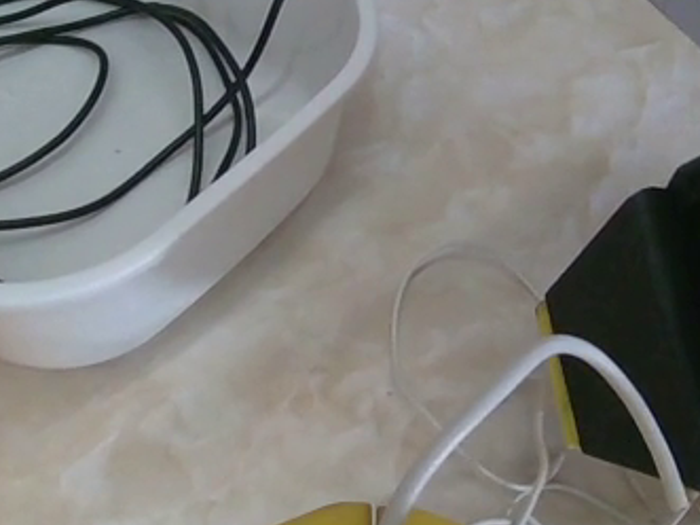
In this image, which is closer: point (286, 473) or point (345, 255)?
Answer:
point (286, 473)
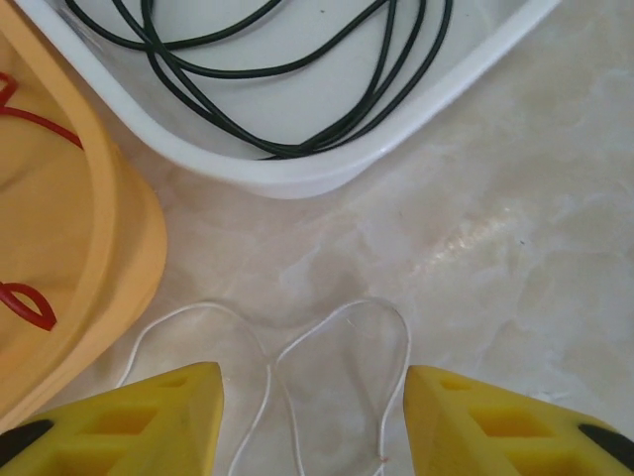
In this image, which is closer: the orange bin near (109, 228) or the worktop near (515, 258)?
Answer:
the orange bin
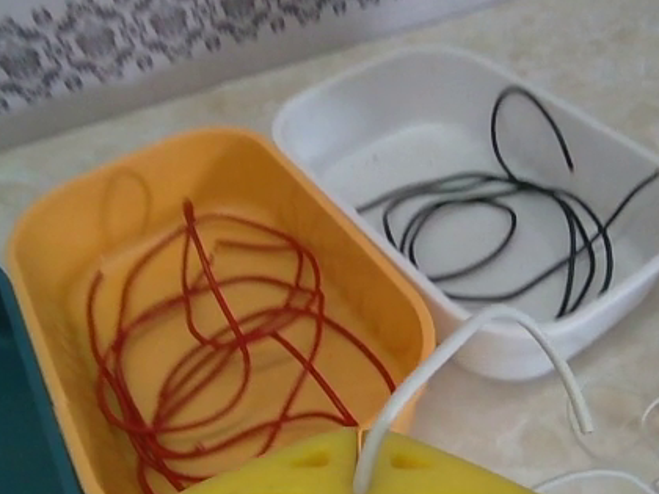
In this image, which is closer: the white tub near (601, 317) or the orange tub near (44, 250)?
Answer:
the white tub
